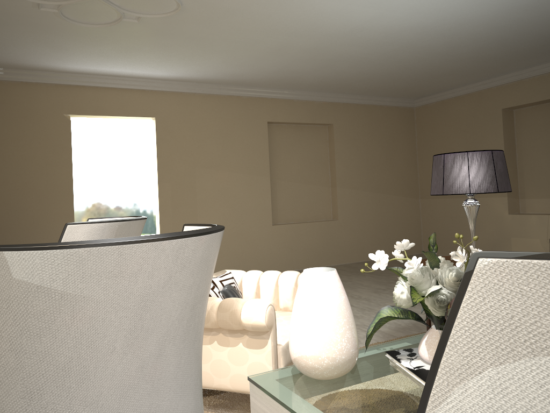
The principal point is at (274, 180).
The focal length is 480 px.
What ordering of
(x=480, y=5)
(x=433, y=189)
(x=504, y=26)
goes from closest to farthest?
(x=433, y=189) < (x=480, y=5) < (x=504, y=26)

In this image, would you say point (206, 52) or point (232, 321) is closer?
point (232, 321)

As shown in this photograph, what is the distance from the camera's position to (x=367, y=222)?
6.80 meters

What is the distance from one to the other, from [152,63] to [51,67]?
100 cm

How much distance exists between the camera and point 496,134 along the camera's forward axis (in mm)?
6101

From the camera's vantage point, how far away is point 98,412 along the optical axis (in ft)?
1.89

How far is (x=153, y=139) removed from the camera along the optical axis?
5.52 metres

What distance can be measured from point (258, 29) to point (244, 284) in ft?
7.30

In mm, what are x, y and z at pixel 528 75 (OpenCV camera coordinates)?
(3012, -1250, 5646)

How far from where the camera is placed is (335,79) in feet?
19.1

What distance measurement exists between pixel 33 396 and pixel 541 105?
643 centimetres

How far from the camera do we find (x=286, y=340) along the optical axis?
2096mm

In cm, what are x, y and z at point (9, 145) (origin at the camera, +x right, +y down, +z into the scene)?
(-265, -35, 474)

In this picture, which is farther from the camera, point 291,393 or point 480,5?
point 291,393

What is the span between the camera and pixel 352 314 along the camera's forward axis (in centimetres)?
174

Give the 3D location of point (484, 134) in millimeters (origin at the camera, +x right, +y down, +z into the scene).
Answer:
(2750, -615, 6253)

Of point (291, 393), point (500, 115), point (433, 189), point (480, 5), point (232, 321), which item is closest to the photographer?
point (232, 321)

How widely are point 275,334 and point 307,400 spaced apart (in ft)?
16.0

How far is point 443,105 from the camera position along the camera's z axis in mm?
6834

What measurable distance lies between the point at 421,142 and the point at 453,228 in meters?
1.39

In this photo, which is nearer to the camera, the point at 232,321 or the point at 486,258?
the point at 486,258

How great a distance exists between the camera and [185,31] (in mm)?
3940

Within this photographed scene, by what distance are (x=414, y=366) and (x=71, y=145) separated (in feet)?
14.4
